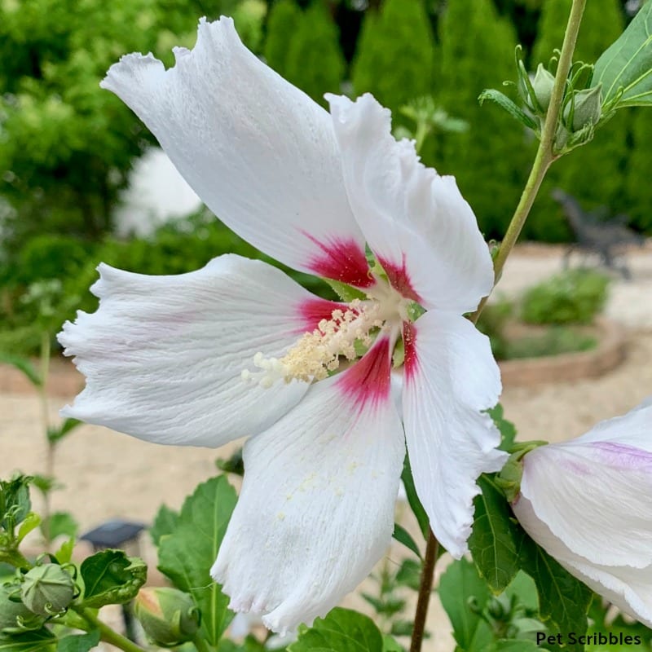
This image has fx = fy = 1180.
The green leaf at x=201, y=552 appears at a camera distance of 251mm.
The image puts the white stigma at x=321, y=346 at a depth of 212mm.
The white stigma at x=321, y=346 measures 8mm across.
The camera is separated from the white ruffled petal at x=316, y=499 by 199mm.
Based on the photo, the length of the white ruffled petal at x=316, y=499 is estimated at 51mm.
